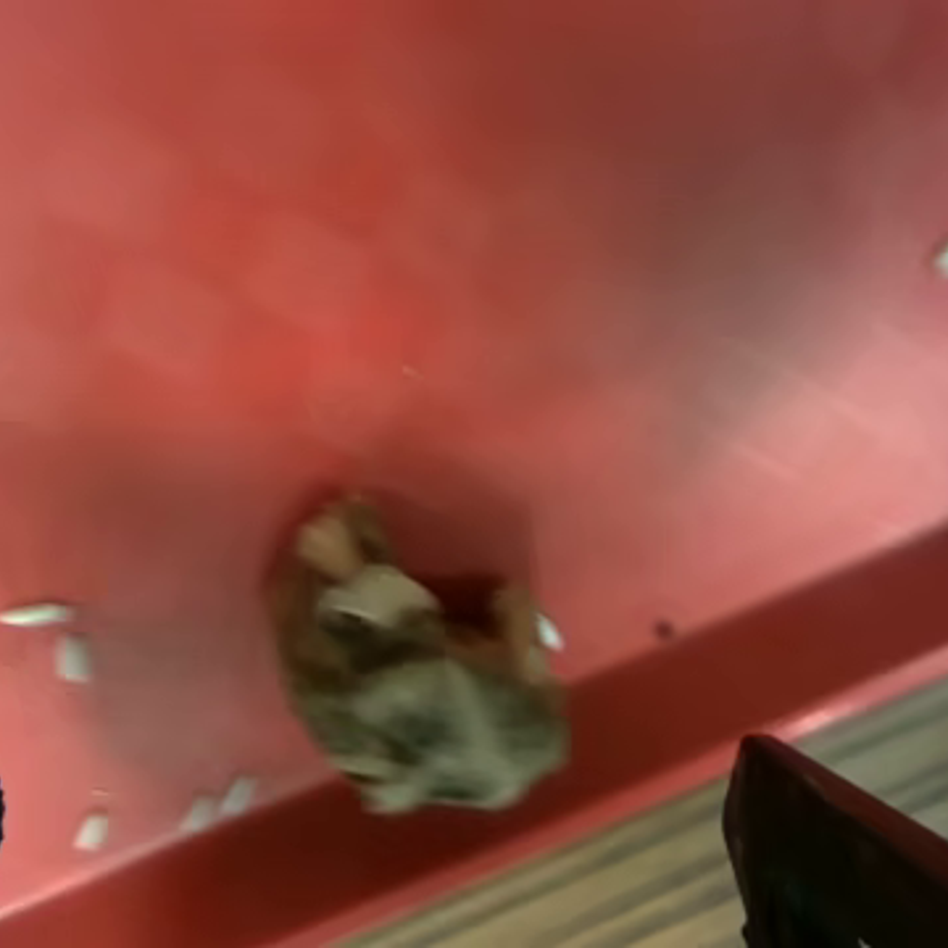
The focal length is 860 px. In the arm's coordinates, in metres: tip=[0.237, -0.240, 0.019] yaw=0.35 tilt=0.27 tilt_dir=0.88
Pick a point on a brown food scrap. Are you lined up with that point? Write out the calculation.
Brown food scrap: at (414, 670)
Going straight down, the gripper lands at: (335, 732)
Error right in the picture ≈ 0.009 m
Error up in the picture ≈ 0.008 m
Picture right, in the arm's axes = (cos(yaw), sin(yaw)) = (cos(0.35), sin(0.35)) = (0.939, 0.343)
Picture up, in the arm's axes = (-sin(yaw), cos(yaw)) = (-0.343, 0.939)
Move = error right * picture right + error up * picture up = 0.009 * (0.939, 0.343) + 0.008 * (-0.343, 0.939) = (0.006, 0.011) m
Target = tip + move = (0.237, -0.240) + (0.006, 0.011) = (0.243, -0.229) m
Distance to move = sqrt(0.006^2 + 0.011^2) = 0.013 m
Lined up (within 0.02 m)? 0.013 < 0.02, so yes
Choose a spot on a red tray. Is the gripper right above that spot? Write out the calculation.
Red tray: at (46, 290)
Going straight down, the gripper lands at: (335, 732)
Error right in the picture ≈ -0.031 m
Error up in the picture ≈ 0.051 m
Picture right, in the arm's axes = (cos(yaw), sin(yaw)) = (cos(0.35), sin(0.35)) = (0.939, 0.343)
Picture up, in the arm's axes = (-sin(yaw), cos(yaw)) = (-0.343, 0.939)
Move = error right * picture right + error up * picture up = -0.031 * (0.939, 0.343) + 0.051 * (-0.343, 0.939) = (-0.047, 0.037) m
Target = tip + move = (0.237, -0.240) + (-0.047, 0.037) = (0.190, -0.203) m
Distance to move = sqrt((-0.047)^2 + 0.037^2) = 0.060 m
Lined up (within 0.02 m)? 0.060 >= 0.02, so no
